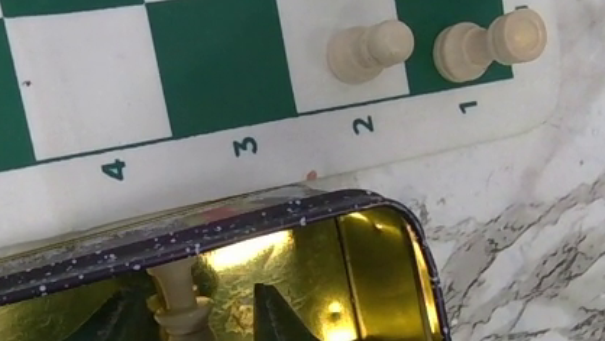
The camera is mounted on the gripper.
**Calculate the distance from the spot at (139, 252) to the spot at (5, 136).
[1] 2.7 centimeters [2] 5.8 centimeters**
2

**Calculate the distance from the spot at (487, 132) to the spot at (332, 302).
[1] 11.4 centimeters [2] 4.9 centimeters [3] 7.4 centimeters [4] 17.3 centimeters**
3

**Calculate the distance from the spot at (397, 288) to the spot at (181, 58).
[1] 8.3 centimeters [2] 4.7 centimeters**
1

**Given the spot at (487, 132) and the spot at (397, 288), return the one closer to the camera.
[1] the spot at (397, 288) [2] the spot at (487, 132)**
1

